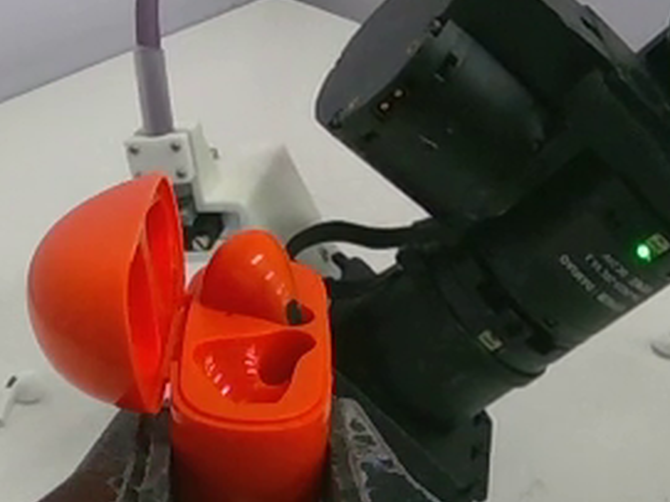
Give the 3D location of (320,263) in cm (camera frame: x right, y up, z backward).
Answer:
(-0.6, -0.5, -35.4)

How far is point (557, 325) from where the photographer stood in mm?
301

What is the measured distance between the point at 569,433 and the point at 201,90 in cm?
40.4

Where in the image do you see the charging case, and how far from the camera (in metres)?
(248, 406), 0.117 metres

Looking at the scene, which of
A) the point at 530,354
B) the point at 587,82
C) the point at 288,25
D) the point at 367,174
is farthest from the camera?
the point at 288,25

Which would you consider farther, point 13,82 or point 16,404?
point 13,82

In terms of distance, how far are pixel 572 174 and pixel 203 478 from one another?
18.8 cm

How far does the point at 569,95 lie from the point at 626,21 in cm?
57.4

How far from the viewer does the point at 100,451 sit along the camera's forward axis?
0.12m

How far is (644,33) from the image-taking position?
79.5 cm

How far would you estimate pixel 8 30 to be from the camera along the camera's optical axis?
70.9cm

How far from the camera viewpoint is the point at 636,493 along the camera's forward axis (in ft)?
1.53

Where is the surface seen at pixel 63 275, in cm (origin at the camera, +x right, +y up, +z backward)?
(-3.4, -0.3, -11.8)

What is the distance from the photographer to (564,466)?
47.5 cm

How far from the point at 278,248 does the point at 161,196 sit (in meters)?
0.02

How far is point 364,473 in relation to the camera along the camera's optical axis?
109 mm

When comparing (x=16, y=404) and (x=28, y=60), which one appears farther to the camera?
(x=28, y=60)

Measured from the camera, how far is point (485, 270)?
30.0cm
